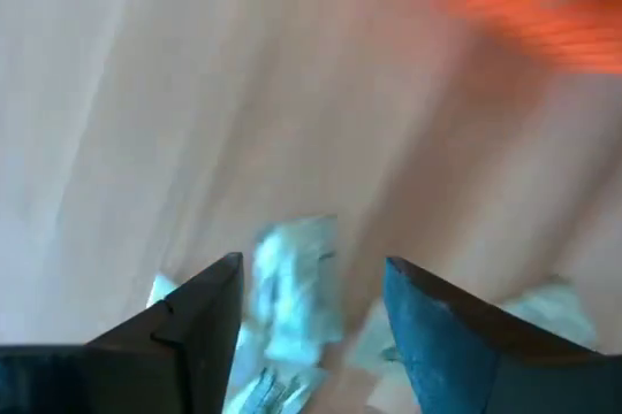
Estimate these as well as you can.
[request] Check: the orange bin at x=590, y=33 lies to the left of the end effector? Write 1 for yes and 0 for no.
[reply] 0
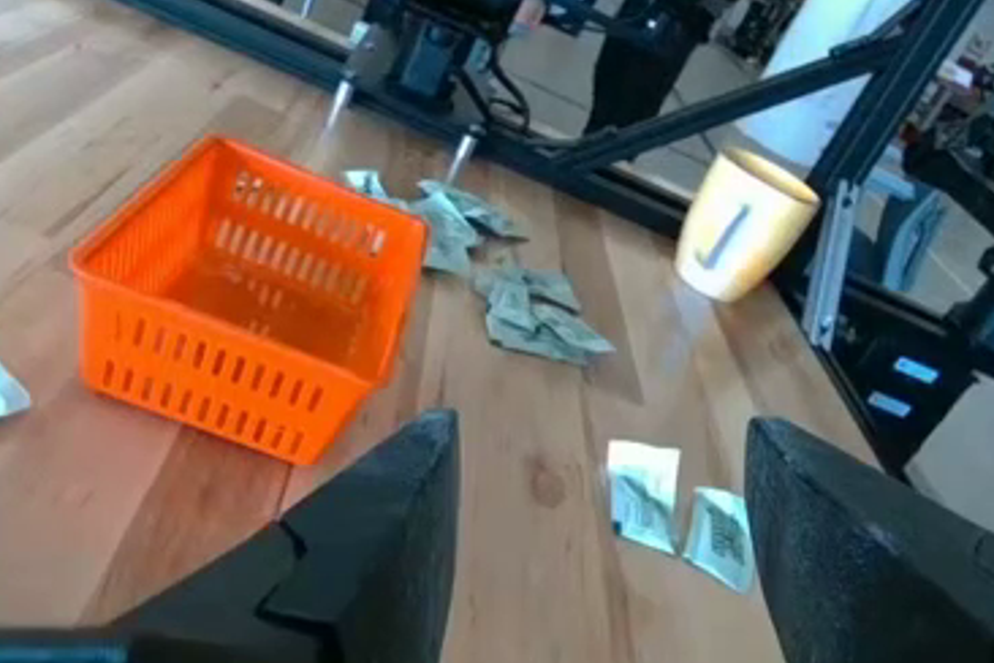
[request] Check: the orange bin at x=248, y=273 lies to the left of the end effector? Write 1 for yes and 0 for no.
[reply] 1
